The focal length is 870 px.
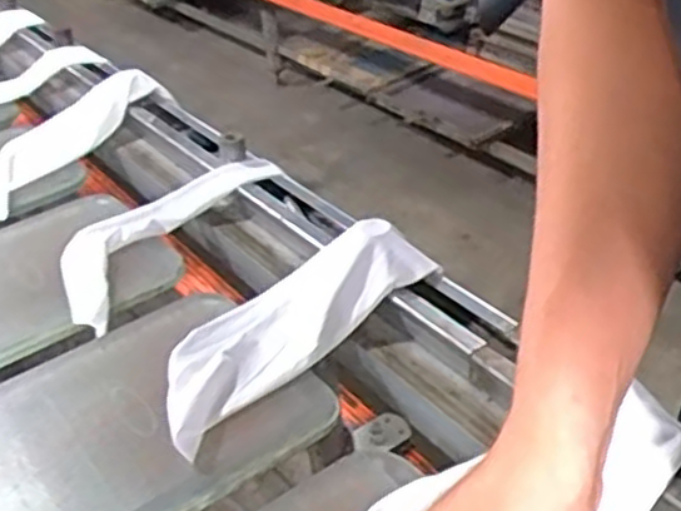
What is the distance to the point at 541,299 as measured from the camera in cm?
39.9

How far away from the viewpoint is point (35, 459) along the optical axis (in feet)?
1.90

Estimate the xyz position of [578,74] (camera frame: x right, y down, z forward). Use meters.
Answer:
(0.111, -0.085, 0.405)

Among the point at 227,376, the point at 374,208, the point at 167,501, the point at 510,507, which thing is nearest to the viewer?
the point at 510,507

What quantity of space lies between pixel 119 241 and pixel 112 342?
14.1 centimetres

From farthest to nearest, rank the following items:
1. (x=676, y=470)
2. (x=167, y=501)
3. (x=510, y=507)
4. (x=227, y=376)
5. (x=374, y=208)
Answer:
(x=374, y=208) → (x=227, y=376) → (x=167, y=501) → (x=676, y=470) → (x=510, y=507)

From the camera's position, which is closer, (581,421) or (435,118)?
(581,421)

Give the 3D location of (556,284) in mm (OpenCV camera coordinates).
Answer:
(99, 13, 396)

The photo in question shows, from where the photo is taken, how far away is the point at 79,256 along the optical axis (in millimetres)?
776

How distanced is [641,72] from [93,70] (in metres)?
0.91

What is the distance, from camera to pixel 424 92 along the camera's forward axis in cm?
265.1

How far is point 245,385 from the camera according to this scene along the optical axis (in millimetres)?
619

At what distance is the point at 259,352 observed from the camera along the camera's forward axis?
2.100 feet

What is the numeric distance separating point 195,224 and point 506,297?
1342 millimetres

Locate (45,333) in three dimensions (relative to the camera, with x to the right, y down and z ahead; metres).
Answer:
(-0.234, 0.062, 0.698)

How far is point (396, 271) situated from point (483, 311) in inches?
2.89

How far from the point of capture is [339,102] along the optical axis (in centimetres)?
292.4

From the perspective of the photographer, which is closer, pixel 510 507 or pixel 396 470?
pixel 510 507

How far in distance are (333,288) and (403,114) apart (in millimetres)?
1998

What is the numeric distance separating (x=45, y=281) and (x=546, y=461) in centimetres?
51.5

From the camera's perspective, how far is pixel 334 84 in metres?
2.89

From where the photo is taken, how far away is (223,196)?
81.9 cm

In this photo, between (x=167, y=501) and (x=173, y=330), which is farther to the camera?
(x=173, y=330)
